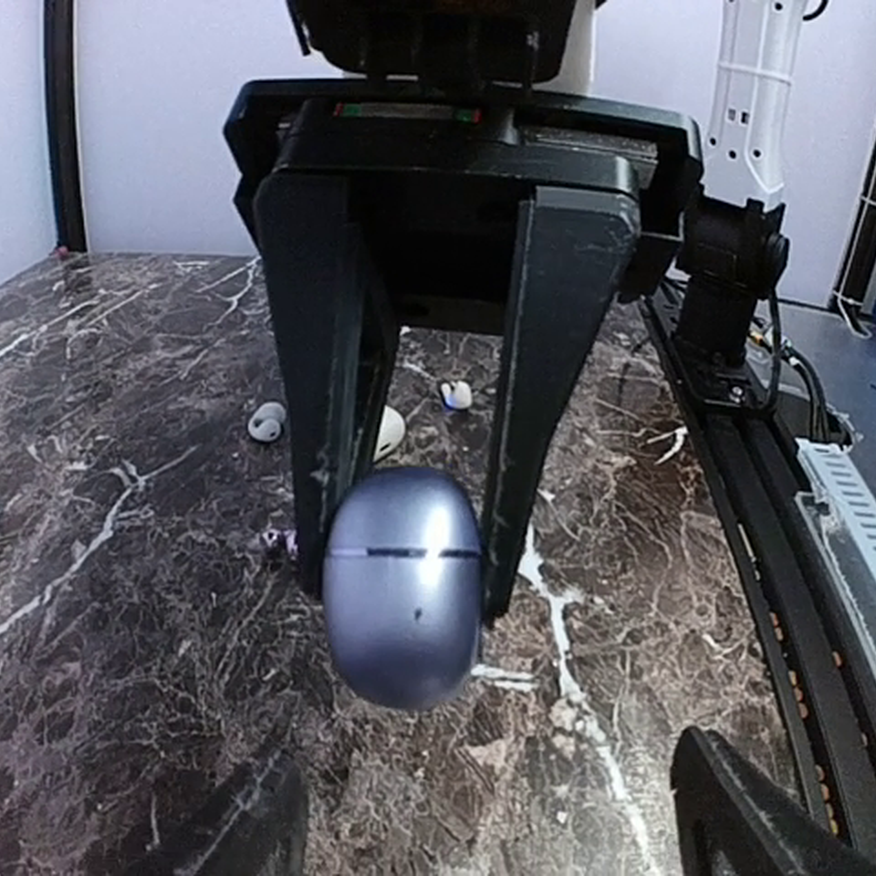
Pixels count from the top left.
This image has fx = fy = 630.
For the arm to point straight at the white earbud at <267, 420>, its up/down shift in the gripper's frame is 5 centimeters down.
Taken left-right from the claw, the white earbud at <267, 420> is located 13 centimeters left.
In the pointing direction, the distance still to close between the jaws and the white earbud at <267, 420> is 27 centimeters.
